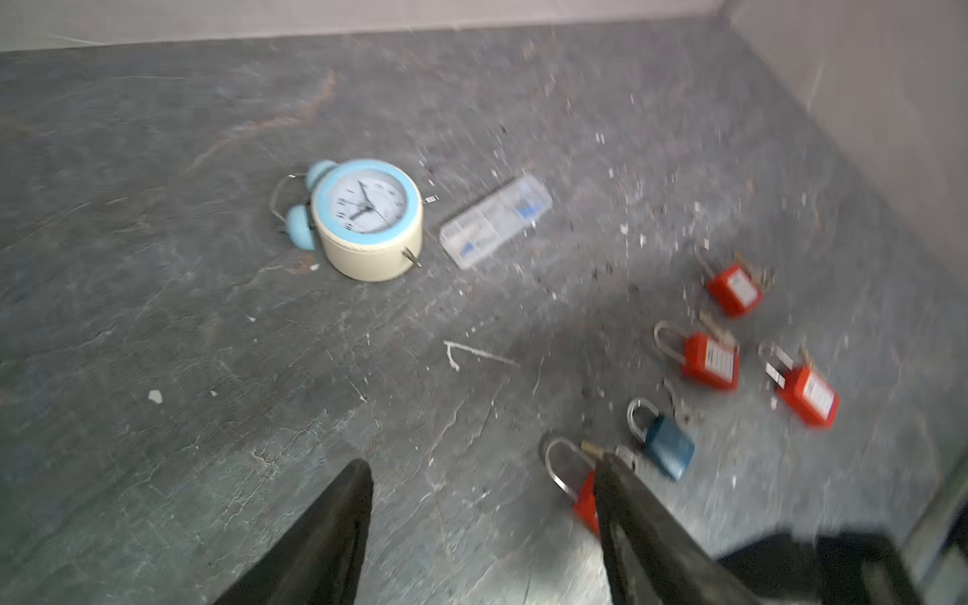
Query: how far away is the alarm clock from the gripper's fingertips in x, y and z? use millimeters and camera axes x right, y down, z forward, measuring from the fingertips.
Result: -94, -106, 169
